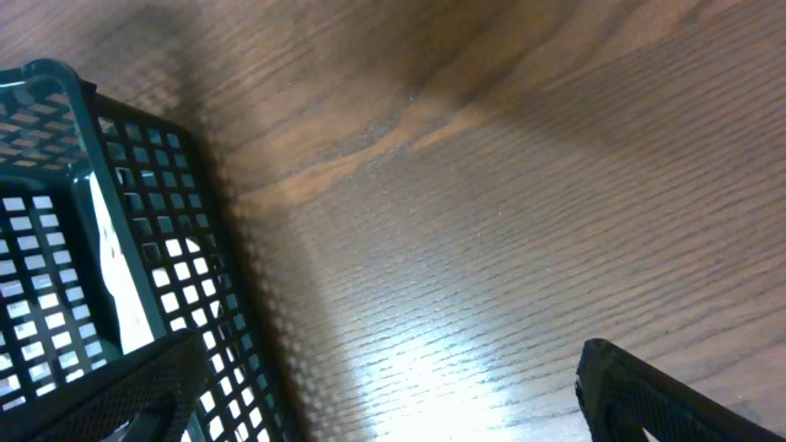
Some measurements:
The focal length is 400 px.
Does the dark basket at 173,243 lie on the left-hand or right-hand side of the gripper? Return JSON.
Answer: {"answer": "left"}
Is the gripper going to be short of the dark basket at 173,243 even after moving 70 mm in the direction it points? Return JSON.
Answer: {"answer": true}
